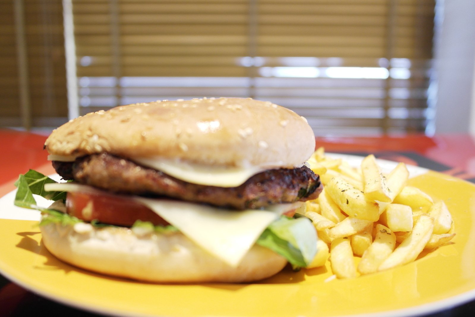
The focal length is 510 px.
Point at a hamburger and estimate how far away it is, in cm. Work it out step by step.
Position in the image: (182, 191)
Opposite edges: (51, 195), (321, 187)
Size in pixels = √((321 − 51)² + (195 − 187)²) = 270 px
True size ≈ 11.2 cm
Depth = focal length × true size ÷ size in pixels = 510 × 11.2 ÷ 270 = 21.2 cm
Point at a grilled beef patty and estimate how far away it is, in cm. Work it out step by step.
Position in the image: (186, 190)
Opposite edges: (54, 167), (318, 192)
Size in pixels = √((318 − 54)² + (192 − 167)²) = 265 px
True size ≈ 11.0 cm
Depth = focal length × true size ÷ size in pixels = 510 × 11.0 ÷ 265 = 21.2 cm
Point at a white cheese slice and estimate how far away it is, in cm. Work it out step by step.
Position in the image: (208, 223)
Opposite edges: (45, 186), (261, 232)
Size in pixels = √((261 − 45)² + (232 − 186)²) = 221 px
True size ≈ 8.9 cm
Depth = focal length × true size ÷ size in pixels = 510 × 8.9 ÷ 221 = 20.5 cm
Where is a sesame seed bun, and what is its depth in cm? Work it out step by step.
Position in the image: (191, 132)
Opposite edges: (54, 132), (312, 134)
Size in pixels = √((312 − 54)² + (134 − 132)²) = 258 px
True size ≈ 11.0 cm
Depth = focal length × true size ÷ size in pixels = 510 × 11.0 ÷ 258 = 21.7 cm
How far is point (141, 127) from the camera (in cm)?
21.3
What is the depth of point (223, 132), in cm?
21.1
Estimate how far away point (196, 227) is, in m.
0.203
